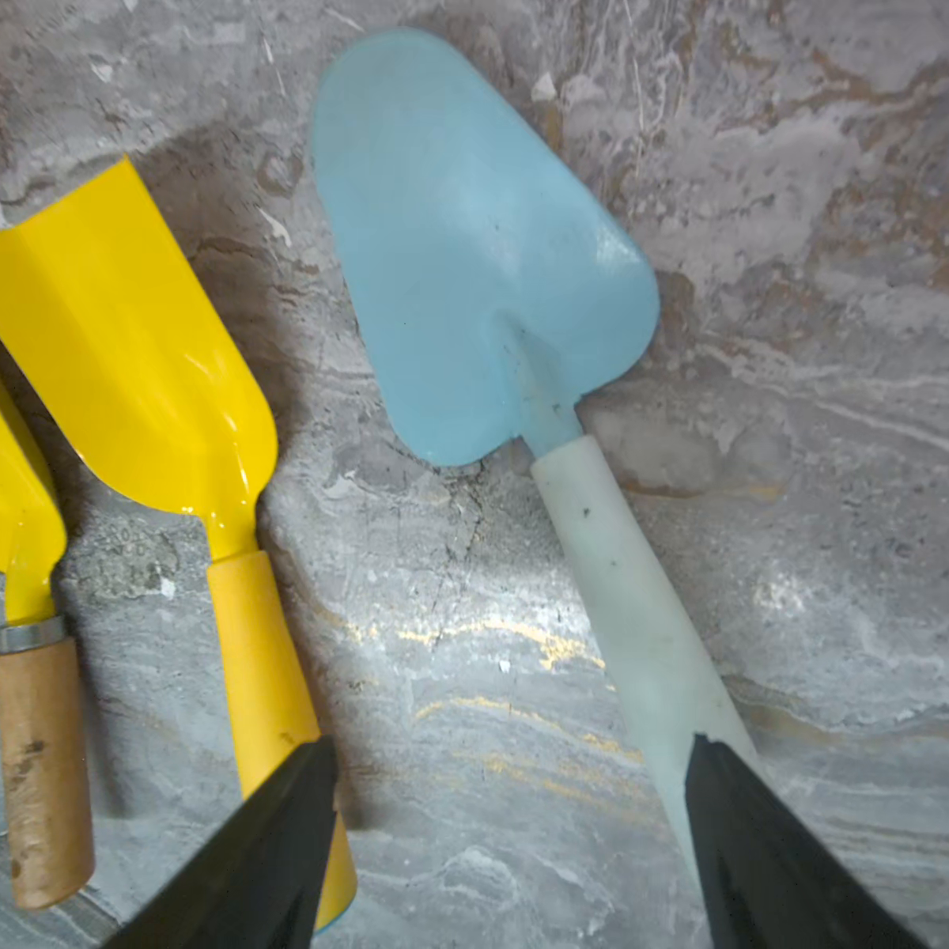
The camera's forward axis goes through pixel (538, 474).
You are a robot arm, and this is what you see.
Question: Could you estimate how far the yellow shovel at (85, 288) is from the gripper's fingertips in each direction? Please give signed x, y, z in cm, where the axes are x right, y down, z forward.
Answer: (-12.6, -10.0, 6.0)

